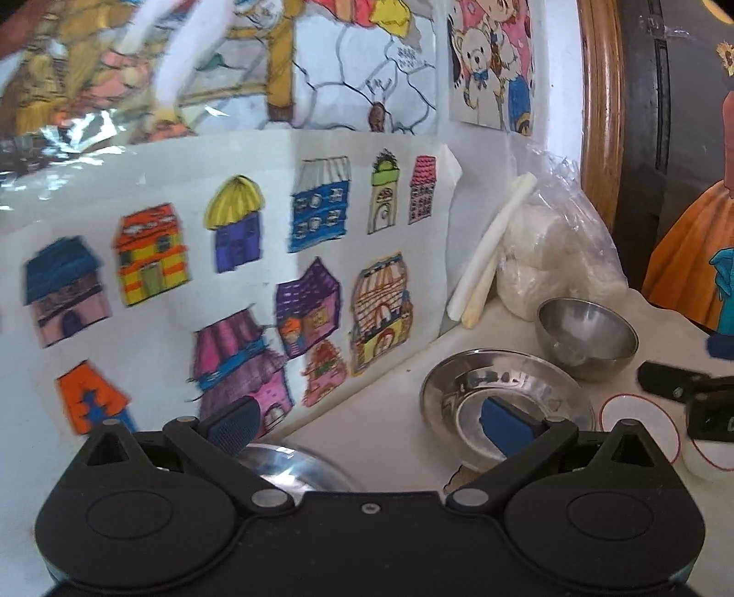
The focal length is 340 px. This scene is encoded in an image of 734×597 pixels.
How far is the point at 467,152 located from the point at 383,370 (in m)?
0.250

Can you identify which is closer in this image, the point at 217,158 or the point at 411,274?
the point at 217,158

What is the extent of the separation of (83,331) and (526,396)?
0.362 meters

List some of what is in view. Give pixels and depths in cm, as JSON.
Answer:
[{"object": "shiny steel plate", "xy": [459, 390], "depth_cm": 30.7}, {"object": "steel bowl", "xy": [587, 337], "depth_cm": 34.9}]

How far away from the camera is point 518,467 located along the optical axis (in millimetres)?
68

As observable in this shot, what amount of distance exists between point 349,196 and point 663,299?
2.723 feet

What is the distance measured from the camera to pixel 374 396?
315 millimetres

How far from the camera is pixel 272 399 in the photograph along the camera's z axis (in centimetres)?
25.7

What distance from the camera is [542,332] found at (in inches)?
12.58

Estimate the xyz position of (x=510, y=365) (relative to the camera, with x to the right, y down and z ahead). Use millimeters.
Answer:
(143, 49, 327)

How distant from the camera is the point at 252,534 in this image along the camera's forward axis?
0.049 metres

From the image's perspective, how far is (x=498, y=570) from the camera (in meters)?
0.040

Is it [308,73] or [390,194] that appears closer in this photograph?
[308,73]

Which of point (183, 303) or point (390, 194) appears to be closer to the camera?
point (183, 303)

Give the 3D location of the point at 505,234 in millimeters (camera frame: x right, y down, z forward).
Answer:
(173, -104, 405)

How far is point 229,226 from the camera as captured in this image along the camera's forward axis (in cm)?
18.3

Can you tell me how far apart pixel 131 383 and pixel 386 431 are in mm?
201

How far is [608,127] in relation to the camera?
40.5cm
